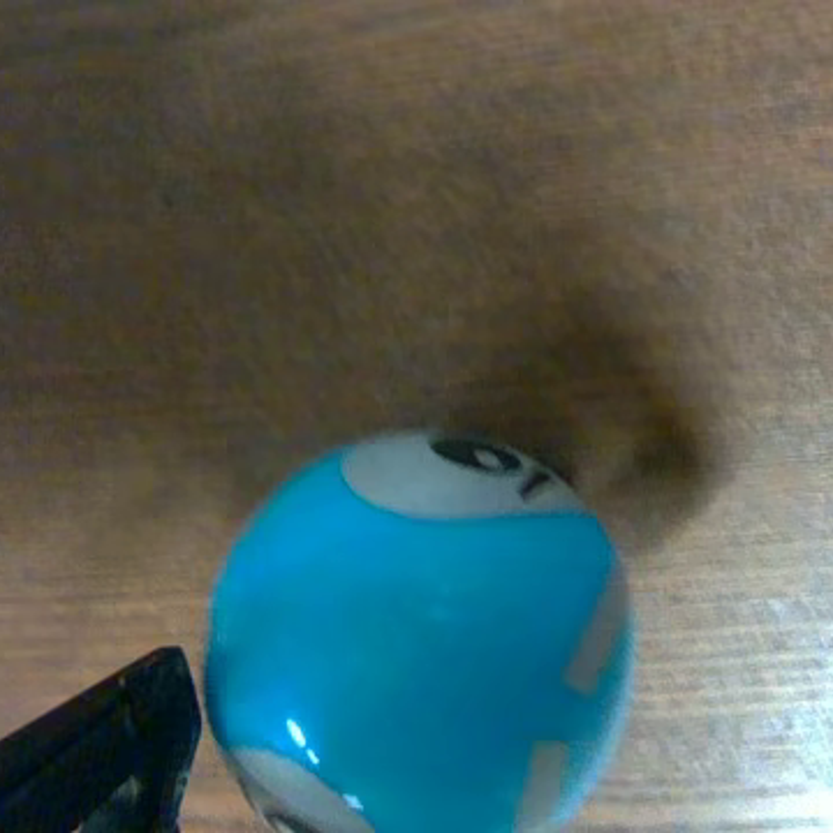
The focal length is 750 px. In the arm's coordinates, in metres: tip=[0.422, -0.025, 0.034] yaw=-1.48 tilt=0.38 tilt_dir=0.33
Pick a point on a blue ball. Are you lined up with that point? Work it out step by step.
Blue ball: pixel (417, 672)
Spot straight below the gripper: (514, 689)
Error right in the image ~ -0.011 m
Error up in the image ~ 0.006 m
Image right, in the arm's axes = (cos(yaw), sin(yaw)) = (cos(-1.48), sin(-1.48)) = (0.091, -0.996)
Image up, in the arm's axes = (-sin(yaw), cos(yaw)) = (0.996, 0.091)
Move = error right * image right + error up * image up = -0.011 * (0.091, -0.996) + 0.006 * (0.996, 0.091) = (0.005, 0.012) m
Goal = tip + move = (0.422, -0.025) + (0.005, 0.012) = (0.427, -0.013) m
Length of the move = sqrt(0.005**2 + 0.012**2) = 0.013 m
Lined up (within 0.02 m)? 0.013 < 0.02, so yes
